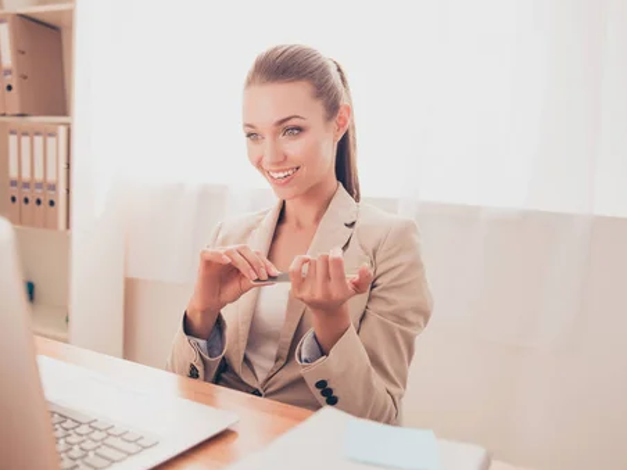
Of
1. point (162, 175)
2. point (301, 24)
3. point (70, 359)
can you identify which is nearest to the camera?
point (70, 359)

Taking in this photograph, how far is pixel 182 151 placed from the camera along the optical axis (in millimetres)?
2117

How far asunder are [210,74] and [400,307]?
128 centimetres

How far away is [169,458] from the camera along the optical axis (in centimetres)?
60

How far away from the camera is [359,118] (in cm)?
178

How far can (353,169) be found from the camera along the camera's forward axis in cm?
131

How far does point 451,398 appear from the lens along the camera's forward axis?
1.76 meters

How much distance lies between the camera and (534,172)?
5.11ft

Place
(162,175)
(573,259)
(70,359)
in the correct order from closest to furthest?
(70,359), (573,259), (162,175)

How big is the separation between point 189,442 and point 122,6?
1920 mm

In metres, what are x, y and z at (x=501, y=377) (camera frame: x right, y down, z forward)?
(0.54, 0.41, 1.70)

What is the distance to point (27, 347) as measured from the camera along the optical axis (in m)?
0.44

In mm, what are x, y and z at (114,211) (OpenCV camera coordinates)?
(-771, -91, 2225)

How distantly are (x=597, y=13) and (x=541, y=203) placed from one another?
487 millimetres

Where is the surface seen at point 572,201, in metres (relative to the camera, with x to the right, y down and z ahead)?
(0.67, -0.09, 1.53)

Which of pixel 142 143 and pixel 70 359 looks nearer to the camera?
pixel 70 359

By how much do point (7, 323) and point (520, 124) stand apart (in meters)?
1.42

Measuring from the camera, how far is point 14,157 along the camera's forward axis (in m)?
2.13

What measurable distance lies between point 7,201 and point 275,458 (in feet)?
7.56

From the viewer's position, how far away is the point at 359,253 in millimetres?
1159

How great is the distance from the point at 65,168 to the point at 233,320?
121 cm

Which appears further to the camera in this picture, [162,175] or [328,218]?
[162,175]
